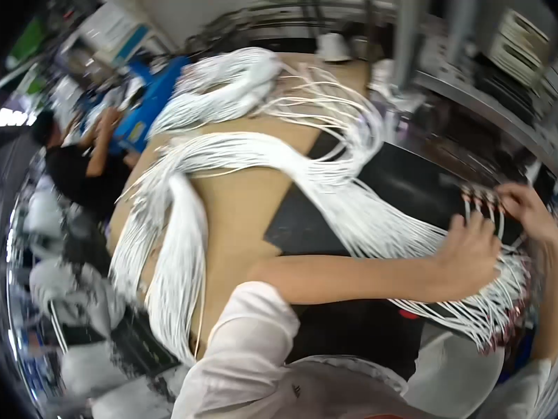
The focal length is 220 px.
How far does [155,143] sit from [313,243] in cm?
58.6

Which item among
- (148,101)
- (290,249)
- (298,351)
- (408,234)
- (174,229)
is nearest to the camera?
(408,234)

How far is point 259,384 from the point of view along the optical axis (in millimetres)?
160

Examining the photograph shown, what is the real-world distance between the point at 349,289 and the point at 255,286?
121mm

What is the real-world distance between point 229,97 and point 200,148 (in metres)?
0.157

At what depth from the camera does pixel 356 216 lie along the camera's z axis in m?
0.304

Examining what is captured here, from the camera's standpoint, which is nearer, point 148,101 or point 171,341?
point 171,341

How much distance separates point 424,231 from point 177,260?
1.499 feet

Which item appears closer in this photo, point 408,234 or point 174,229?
point 408,234

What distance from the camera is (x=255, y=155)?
0.395 m

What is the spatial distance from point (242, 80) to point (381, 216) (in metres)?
0.444

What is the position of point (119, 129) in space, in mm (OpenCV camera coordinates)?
(-759, -380, 754)

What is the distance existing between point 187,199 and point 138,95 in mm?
778

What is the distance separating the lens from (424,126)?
331mm

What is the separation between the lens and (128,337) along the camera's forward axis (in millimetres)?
1650

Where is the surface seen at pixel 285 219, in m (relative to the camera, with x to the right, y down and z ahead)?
(0.012, 0.017, 0.375)

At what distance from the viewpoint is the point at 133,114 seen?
2.421 ft

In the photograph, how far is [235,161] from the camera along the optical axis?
1.372 feet

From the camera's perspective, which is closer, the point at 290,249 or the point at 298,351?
the point at 290,249

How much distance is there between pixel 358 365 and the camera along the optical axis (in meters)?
0.369

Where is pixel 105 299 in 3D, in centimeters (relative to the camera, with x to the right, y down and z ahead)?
(-169.6, 82.9, 142.1)

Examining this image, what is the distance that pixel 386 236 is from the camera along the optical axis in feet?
0.927

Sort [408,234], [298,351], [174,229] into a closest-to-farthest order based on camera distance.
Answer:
[408,234], [174,229], [298,351]
